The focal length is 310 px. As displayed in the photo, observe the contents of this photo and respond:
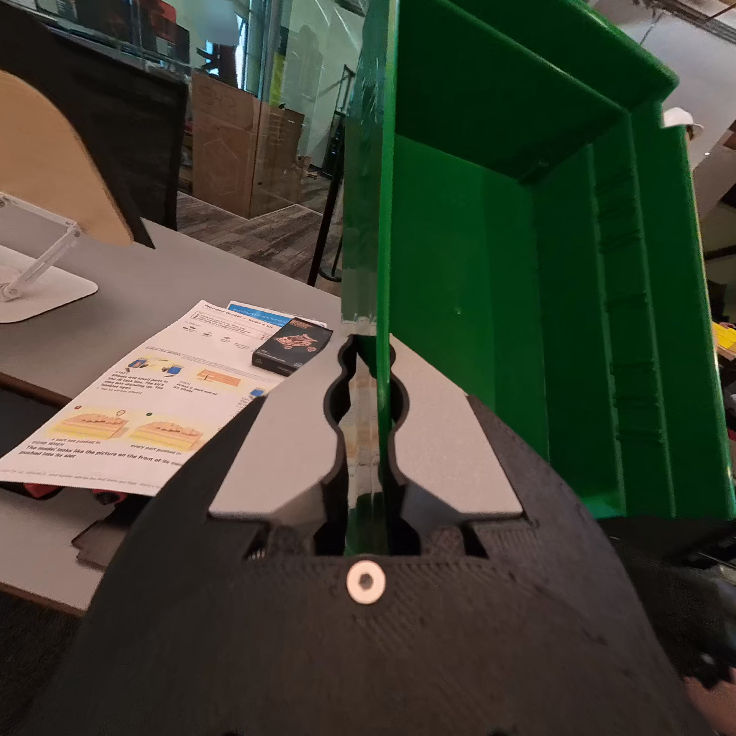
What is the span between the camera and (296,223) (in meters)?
3.506

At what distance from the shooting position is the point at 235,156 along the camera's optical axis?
2.728m

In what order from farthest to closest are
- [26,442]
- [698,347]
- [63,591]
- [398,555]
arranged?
[26,442] → [63,591] → [698,347] → [398,555]

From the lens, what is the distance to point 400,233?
0.215 meters

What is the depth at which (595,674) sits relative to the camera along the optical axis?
0.040 m

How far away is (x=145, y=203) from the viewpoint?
0.983 meters

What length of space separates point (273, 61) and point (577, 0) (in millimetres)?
5919

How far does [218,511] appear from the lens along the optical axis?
2.49 inches

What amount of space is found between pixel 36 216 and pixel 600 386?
1076 mm

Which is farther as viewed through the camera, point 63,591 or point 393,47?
point 63,591

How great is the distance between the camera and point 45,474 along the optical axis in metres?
0.300

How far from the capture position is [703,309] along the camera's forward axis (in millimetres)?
177

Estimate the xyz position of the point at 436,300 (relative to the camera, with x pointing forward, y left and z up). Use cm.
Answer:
(21.8, -4.8, 4.8)

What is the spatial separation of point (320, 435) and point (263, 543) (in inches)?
1.09

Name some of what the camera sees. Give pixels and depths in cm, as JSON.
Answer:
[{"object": "grey worktop", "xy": [167, 278], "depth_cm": 67.2}, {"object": "small black illustrated box", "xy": [293, 345], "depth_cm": 57.4}, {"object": "green drawer", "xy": [498, 258], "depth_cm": 24.2}]

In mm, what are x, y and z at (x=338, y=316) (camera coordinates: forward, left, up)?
(792, 75, 131)

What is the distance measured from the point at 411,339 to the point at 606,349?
0.450 feet

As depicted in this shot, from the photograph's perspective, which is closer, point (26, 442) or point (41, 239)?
point (26, 442)
